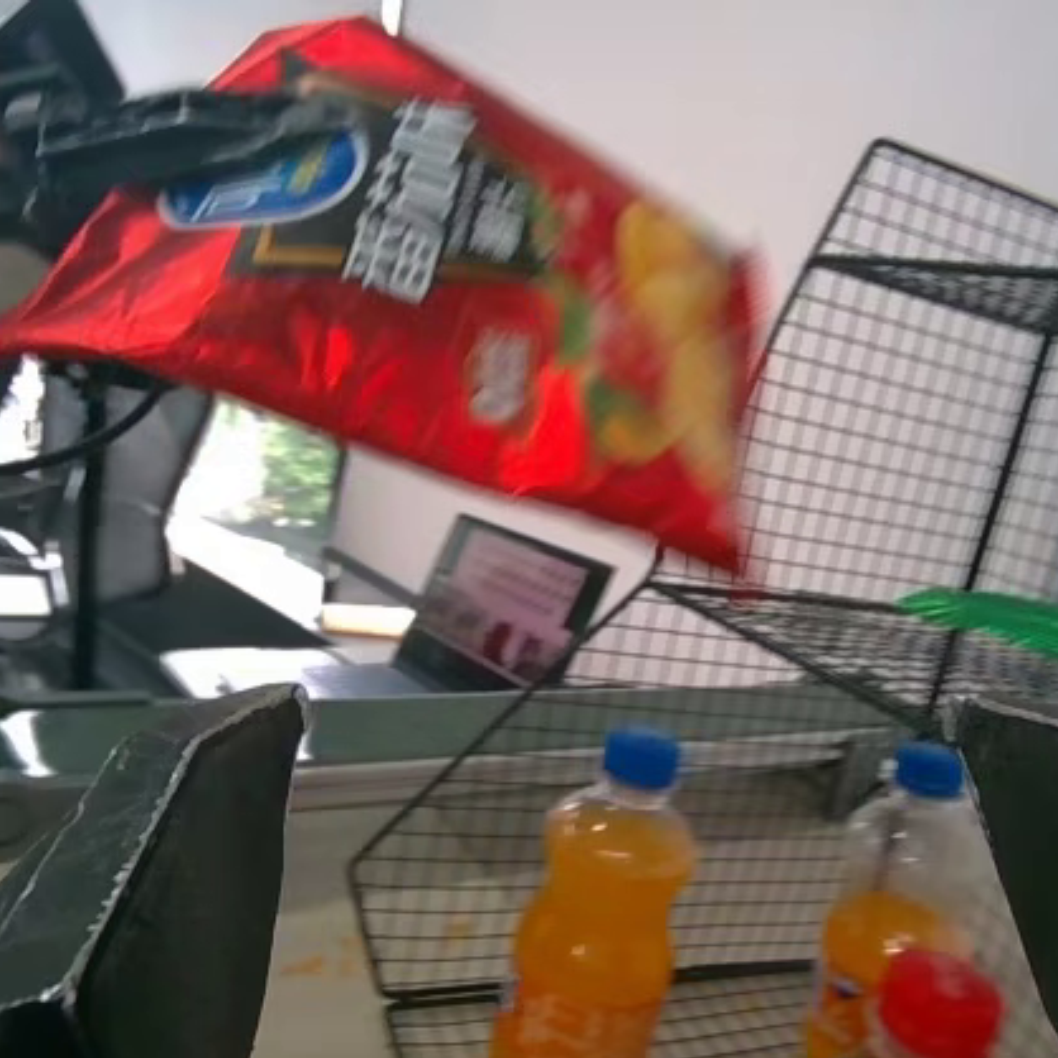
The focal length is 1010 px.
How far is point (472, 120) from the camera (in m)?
0.256
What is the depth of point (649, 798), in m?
0.360
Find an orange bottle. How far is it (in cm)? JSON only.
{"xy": [591, 975], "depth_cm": 35.3}
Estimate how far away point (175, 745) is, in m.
0.077
